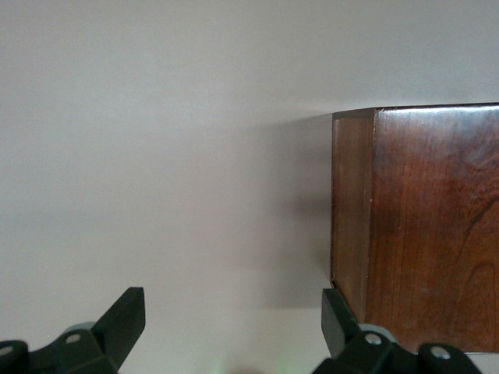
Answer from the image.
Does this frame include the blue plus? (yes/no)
No

